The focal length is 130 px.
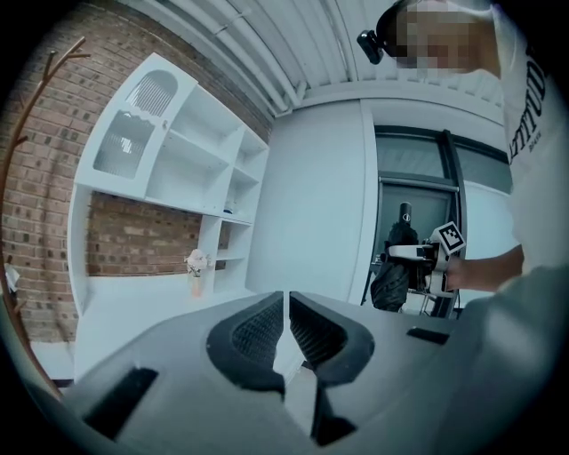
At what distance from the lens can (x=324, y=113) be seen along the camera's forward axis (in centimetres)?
119.6

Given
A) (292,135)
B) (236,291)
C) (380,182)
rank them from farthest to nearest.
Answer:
1. (292,135)
2. (380,182)
3. (236,291)

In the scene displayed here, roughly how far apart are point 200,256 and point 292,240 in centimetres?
72.7

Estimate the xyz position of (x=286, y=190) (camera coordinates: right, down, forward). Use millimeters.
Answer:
(20, -342, 1247)

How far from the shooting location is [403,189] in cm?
104.1

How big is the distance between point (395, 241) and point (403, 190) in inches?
49.65

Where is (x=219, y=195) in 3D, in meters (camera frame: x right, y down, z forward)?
(-0.392, -0.184, 0.749)

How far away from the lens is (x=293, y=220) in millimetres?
1168

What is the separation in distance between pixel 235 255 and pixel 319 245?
2.112 feet

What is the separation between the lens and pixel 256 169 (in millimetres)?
1026

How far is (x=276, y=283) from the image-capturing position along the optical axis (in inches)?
45.50

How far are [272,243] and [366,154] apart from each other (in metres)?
1.148

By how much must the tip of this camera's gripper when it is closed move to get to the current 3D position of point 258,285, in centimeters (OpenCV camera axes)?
(-26.5, 52.6, 112.8)

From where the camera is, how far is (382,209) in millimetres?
1125

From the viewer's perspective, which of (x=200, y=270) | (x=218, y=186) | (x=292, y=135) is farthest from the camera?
(x=292, y=135)

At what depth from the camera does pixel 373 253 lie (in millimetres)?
1068

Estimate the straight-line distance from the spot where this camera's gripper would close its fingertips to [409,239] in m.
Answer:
0.309

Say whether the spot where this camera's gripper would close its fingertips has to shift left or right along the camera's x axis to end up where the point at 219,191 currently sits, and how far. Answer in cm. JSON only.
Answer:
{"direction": "left", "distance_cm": 40.5}

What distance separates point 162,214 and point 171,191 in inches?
6.54

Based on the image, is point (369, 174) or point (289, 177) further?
point (289, 177)

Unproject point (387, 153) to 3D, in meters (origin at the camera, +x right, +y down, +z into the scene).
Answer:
(1.180, -0.846, 1.211)

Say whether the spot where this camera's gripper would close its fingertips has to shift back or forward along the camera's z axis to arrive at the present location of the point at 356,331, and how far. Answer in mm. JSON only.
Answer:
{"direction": "back", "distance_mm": 64}

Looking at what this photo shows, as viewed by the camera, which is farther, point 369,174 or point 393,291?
point 369,174

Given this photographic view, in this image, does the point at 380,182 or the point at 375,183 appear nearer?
the point at 375,183

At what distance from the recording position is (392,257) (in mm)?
251

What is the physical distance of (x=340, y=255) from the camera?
3.156ft

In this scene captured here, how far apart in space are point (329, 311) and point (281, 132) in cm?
178.2
